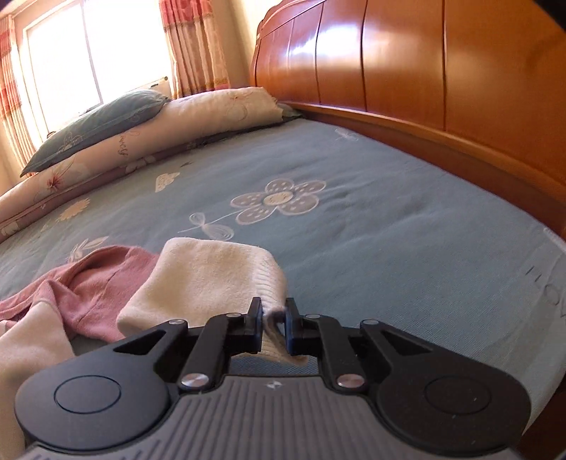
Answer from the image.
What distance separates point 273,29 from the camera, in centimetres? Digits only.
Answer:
101.7
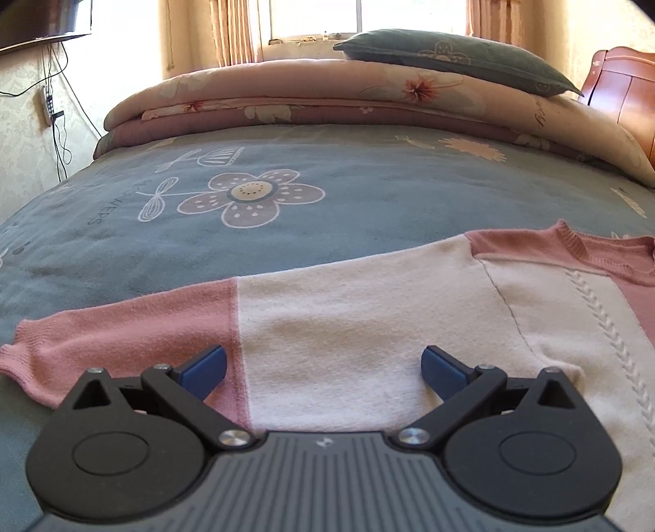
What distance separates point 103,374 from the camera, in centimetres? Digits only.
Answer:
7.9
